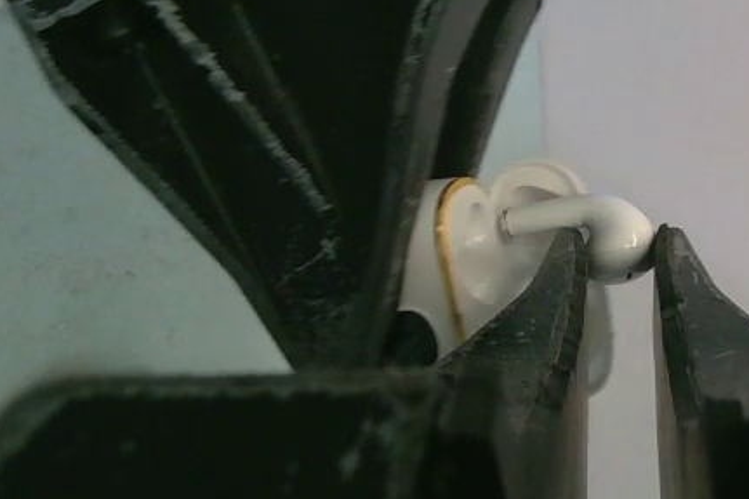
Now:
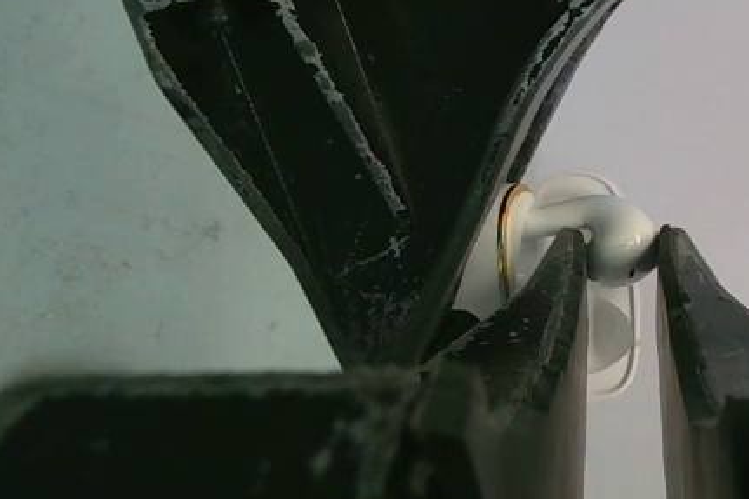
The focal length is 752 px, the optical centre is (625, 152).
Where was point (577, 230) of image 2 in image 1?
on the gripper
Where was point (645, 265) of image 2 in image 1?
on the gripper
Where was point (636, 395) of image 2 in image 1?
hidden
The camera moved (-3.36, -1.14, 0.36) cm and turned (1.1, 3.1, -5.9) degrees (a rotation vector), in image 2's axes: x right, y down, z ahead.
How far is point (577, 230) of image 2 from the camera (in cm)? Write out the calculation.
In image 1: it moves with the camera, so can't triangulate
Estimated depth ≈ 13.9 cm
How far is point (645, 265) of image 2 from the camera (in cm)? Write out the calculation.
In image 1: it moves with the camera, so can't triangulate
Estimated depth ≈ 14.4 cm
